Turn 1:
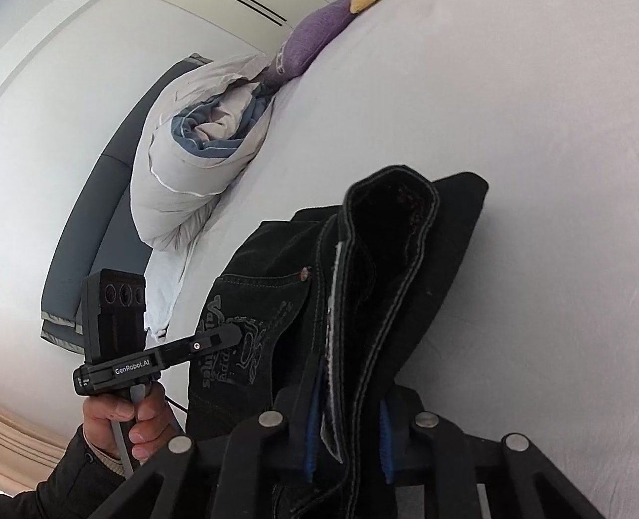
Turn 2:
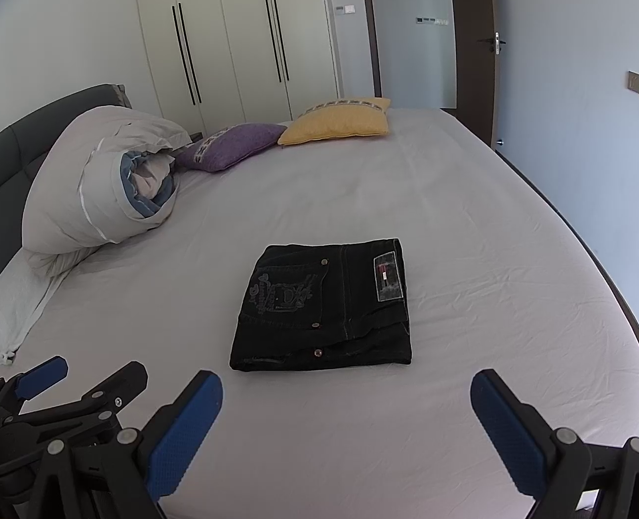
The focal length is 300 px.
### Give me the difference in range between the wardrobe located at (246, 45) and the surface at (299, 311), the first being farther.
Approximately 1.569 m.

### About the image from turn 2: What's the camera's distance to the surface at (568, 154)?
About 1.164 m.

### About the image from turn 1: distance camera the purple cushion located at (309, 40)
The camera is 0.787 m from the purple cushion located at (309, 40).

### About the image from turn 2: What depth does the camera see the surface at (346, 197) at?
Roughly 0.700 m.

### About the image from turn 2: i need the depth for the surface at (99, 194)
0.608 m from the camera.

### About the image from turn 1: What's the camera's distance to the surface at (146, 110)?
1.562 m from the camera.

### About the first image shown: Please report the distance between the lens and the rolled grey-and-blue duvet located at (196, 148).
0.683 m.

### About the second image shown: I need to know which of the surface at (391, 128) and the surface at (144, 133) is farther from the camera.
The surface at (391, 128), it's more distant.

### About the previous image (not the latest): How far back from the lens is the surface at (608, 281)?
It's about 0.080 m away.

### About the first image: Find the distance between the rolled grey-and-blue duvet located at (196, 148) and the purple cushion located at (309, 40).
It comes to 0.508 m.

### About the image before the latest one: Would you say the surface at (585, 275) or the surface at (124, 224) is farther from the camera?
The surface at (124, 224) is further.

